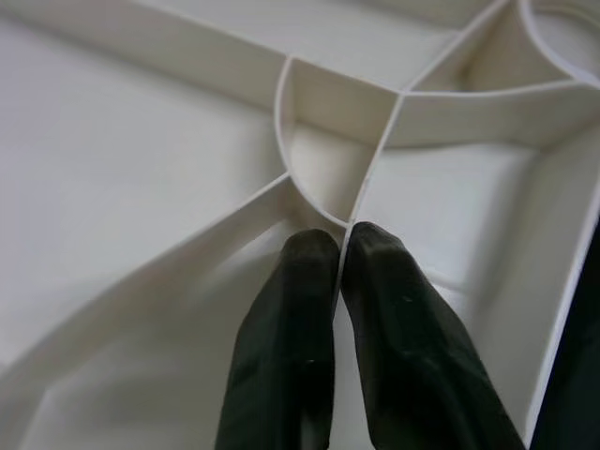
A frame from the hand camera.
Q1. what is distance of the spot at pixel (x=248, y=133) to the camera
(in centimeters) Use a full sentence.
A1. Relative to the camera, the spot at pixel (x=248, y=133) sits at a depth of 11.9 centimeters.

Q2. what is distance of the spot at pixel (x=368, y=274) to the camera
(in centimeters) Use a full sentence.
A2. Relative to the camera, the spot at pixel (x=368, y=274) sits at a depth of 7.2 centimeters.

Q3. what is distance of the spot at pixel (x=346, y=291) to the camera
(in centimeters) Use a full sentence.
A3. Relative to the camera, the spot at pixel (x=346, y=291) sits at a depth of 8.9 centimeters.

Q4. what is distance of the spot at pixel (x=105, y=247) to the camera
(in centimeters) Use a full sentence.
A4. Relative to the camera, the spot at pixel (x=105, y=247) sits at a depth of 10.8 centimeters.

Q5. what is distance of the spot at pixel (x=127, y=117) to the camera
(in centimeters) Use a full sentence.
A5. Relative to the camera, the spot at pixel (x=127, y=117) sits at a depth of 12.6 centimeters.

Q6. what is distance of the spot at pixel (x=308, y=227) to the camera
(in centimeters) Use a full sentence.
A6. Relative to the camera, the spot at pixel (x=308, y=227) sits at a depth of 11.7 centimeters.

